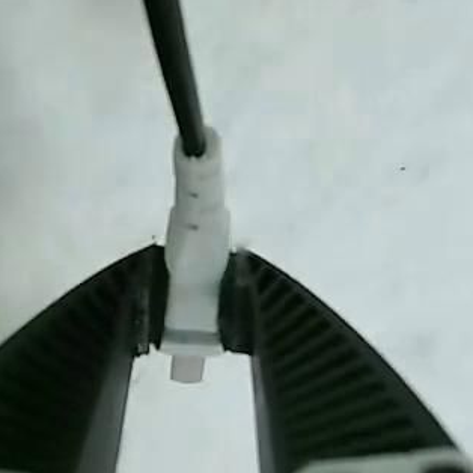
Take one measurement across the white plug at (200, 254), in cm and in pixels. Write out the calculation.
Real span ≈ 1.2 cm
Edge pixels: (164, 253), (227, 256)
Span in the image = √((227 − 164)² + (256 − 253)²) = 63 px
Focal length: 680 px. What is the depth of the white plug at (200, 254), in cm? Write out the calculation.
Distance = focal length × real span ÷ span in the image = 680 × 1.2 ÷ 63 = 13.0 cm
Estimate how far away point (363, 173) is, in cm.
18.8
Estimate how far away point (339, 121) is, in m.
0.18
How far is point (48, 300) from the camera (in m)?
0.21
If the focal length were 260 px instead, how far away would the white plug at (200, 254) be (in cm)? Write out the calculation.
Distance = focal length × real span ÷ span in the image = 260 × 1.2 ÷ 63 = 5.0 cm
